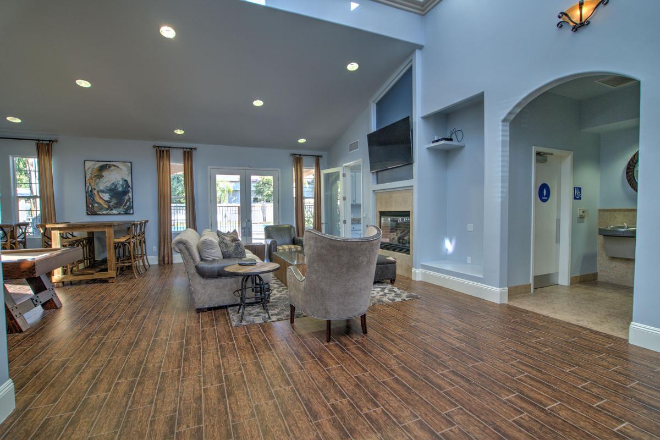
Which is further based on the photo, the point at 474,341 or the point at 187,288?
the point at 187,288

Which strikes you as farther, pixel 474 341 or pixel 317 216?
pixel 317 216

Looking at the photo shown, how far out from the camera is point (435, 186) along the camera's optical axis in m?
4.97

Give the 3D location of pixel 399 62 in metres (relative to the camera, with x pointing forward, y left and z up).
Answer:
(5.15, -1.24, 2.81)

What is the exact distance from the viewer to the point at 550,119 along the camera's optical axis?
4.27 m

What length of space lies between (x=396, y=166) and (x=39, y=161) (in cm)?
753

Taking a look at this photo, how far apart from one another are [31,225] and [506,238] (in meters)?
9.15

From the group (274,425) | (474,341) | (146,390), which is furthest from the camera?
(474,341)

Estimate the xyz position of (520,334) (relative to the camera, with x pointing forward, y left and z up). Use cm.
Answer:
(281, -185, -111)

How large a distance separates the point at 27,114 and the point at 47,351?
18.2 ft

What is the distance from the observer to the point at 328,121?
6.87 meters

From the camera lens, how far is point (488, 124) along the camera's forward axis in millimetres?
3793

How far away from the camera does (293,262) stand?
14.6 ft

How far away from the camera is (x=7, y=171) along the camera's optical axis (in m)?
6.17

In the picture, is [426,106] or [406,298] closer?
[406,298]

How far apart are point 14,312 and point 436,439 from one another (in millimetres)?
4042

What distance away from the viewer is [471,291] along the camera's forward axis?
160 inches

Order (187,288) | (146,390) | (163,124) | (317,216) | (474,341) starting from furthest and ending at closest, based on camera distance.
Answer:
(317,216) → (163,124) → (187,288) → (474,341) → (146,390)

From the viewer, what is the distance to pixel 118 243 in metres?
6.07

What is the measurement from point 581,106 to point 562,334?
3736 millimetres

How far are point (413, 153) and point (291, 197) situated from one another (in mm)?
4226

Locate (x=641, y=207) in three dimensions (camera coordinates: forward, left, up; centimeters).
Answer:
(245, -264, 10)

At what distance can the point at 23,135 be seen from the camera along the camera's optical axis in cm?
622
